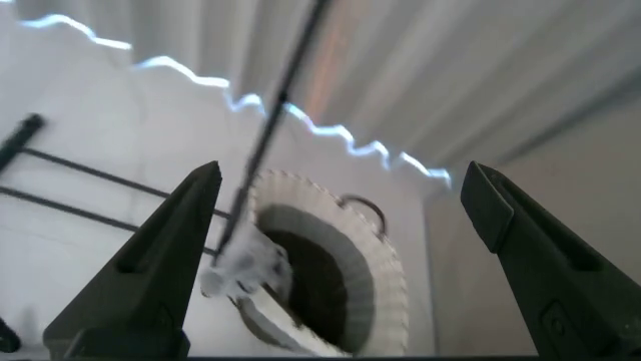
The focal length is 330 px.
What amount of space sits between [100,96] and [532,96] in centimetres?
163.8

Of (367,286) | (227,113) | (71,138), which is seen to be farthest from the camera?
(227,113)

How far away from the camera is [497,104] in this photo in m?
1.274

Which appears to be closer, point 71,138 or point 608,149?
point 608,149

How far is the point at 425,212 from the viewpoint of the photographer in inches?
61.57

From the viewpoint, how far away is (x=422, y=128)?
142.1 cm

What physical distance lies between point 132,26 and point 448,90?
1215 mm

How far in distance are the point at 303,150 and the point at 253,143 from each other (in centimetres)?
22.5

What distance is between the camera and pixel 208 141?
4.266 ft

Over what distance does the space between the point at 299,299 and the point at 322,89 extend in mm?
823

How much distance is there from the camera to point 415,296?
4.369 ft

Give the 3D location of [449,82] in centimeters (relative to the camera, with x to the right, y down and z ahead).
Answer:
(49.6, -37.0, 121.5)

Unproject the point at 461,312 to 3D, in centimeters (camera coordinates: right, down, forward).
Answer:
(53.9, 49.1, 120.7)

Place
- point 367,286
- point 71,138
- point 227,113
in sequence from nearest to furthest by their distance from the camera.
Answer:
1. point 367,286
2. point 71,138
3. point 227,113

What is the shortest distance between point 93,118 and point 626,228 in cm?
170.8

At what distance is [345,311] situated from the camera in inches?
40.49

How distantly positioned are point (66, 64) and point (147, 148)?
458 mm

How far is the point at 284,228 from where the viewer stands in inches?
41.90

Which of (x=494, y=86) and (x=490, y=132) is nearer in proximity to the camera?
(x=494, y=86)

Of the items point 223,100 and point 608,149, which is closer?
point 608,149

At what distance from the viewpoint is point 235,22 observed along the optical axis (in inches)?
46.28

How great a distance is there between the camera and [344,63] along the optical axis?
122.6 centimetres

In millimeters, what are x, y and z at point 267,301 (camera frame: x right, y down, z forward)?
(-103, 251, 679)
